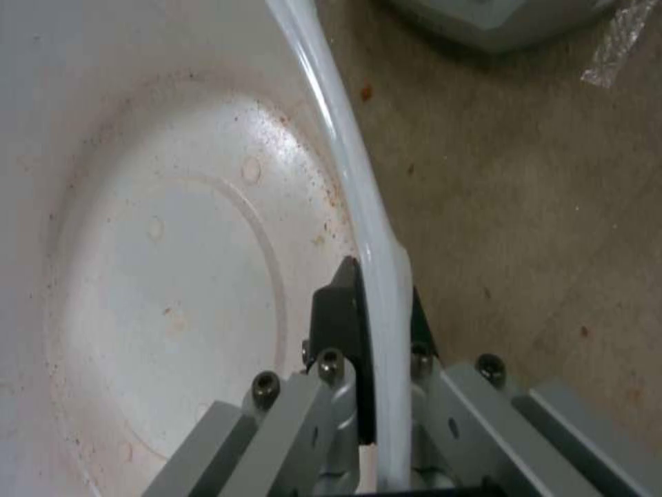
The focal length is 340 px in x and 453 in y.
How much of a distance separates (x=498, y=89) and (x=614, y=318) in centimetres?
34.9

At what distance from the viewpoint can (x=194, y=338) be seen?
0.196m

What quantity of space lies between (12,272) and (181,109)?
0.118 m

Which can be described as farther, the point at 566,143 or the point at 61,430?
the point at 566,143

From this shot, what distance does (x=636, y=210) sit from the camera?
0.539 metres

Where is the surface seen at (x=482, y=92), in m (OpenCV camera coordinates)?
(0.275, -0.211, 0.607)

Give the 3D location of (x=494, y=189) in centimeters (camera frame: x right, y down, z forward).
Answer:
(29.7, -8.0, 60.9)

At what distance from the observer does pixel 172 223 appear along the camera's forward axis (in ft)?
0.653

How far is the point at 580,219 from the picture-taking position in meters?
0.565

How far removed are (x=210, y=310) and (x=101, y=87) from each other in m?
0.111

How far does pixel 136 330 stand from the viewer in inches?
7.95

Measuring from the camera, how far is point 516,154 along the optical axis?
593 millimetres

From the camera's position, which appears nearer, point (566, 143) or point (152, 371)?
point (152, 371)

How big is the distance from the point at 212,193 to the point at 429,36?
576mm

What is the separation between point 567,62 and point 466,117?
0.549ft

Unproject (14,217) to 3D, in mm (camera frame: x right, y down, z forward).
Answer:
(-176, -12, 184)

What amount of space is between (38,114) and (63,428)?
135 mm

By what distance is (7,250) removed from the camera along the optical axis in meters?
0.184

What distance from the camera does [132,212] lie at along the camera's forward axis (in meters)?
0.203

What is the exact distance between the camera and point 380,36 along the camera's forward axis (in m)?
0.657

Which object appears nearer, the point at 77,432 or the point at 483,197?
the point at 77,432
